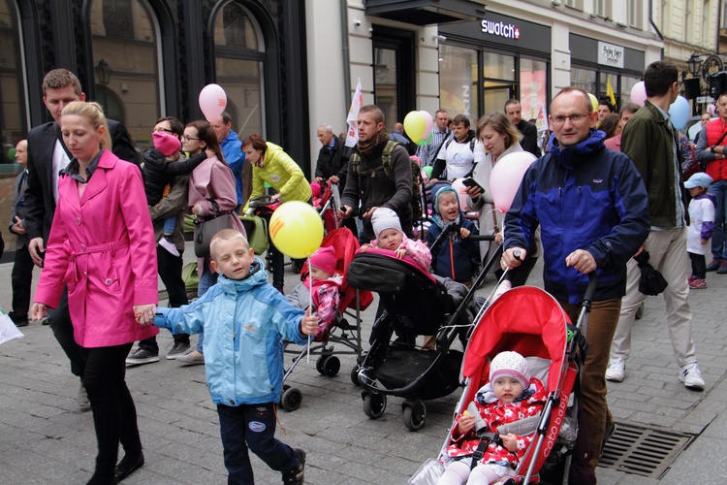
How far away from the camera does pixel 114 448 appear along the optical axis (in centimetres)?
385

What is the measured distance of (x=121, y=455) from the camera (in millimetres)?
4398

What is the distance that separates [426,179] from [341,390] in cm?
587

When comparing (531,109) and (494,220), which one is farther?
(531,109)

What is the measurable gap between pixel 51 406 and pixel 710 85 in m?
13.4

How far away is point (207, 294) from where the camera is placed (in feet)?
12.0

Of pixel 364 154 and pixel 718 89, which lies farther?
pixel 718 89

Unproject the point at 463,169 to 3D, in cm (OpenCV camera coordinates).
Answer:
(130, -95, 959)

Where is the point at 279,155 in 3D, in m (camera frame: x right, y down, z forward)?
(-0.91, -0.94, 8.01)

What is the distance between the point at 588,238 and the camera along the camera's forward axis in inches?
143

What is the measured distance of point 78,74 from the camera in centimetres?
1128

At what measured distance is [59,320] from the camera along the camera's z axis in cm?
447

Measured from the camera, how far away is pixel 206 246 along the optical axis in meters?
6.09

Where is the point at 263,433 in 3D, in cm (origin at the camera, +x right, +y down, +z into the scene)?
(-47, 89, 347)

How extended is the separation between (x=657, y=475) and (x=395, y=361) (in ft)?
5.75

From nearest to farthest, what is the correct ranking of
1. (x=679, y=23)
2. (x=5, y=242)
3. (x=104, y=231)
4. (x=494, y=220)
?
(x=104, y=231)
(x=494, y=220)
(x=5, y=242)
(x=679, y=23)

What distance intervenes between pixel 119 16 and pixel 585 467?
36.5ft

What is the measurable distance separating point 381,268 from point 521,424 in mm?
1621

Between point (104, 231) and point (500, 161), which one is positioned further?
point (500, 161)

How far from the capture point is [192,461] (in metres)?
4.25

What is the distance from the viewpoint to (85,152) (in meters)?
3.86

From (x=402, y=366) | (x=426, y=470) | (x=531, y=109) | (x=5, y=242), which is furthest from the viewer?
(x=531, y=109)

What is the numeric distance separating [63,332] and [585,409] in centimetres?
308
